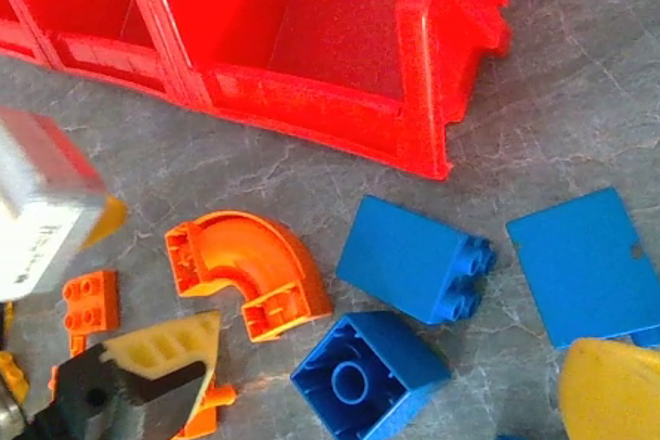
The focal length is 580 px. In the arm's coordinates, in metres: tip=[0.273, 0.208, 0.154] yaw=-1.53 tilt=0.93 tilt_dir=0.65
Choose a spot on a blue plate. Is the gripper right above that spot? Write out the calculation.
Blue plate: at (589, 265)
Where the gripper would land: (513, 334)
Error right in the image ≈ 0.032 m
Error up in the image ≈ 0.020 m
Image right, in the arm's axes = (cos(yaw), sin(yaw)) = (cos(-1.53), sin(-1.53)) = (0.041, -0.999)
Image up, in the arm's axes = (-sin(yaw), cos(yaw)) = (0.999, 0.041)
Move = error right * image right + error up * image up = 0.032 * (0.041, -0.999) + 0.020 * (0.999, 0.041) = (0.021, -0.031) m
Goal = tip + move = (0.273, 0.208) + (0.021, -0.031) = (0.294, 0.177) m
Distance to move = sqrt(0.021^2 + (-0.031)^2) = 0.037 m
Lined up (within 0.02 m)? 0.037 >= 0.02, so no
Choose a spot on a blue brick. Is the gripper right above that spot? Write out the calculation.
Blue brick: at (369, 379)
Where the gripper would land: (513, 334)
Error right in the image ≈ -0.035 m
Error up in the image ≈ -0.014 m
Image right, in the arm's axes = (cos(yaw), sin(yaw)) = (cos(-1.53), sin(-1.53)) = (0.041, -0.999)
Image up, in the arm's axes = (-sin(yaw), cos(yaw)) = (0.999, 0.041)
Move = error right * image right + error up * image up = -0.035 * (0.041, -0.999) + (-0.014) * (0.999, 0.041) = (-0.015, 0.034) m
Goal = tip + move = (0.273, 0.208) + (-0.015, 0.034) = (0.258, 0.242) m
Distance to move = sqrt((-0.015)^2 + 0.034^2) = 0.037 m
Lined up (within 0.02 m)? 0.037 >= 0.02, so no
